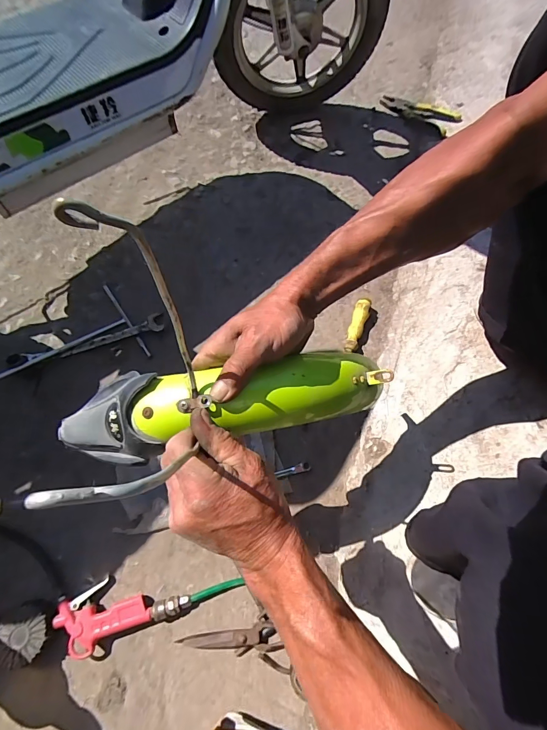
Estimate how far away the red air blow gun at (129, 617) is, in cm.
49.9
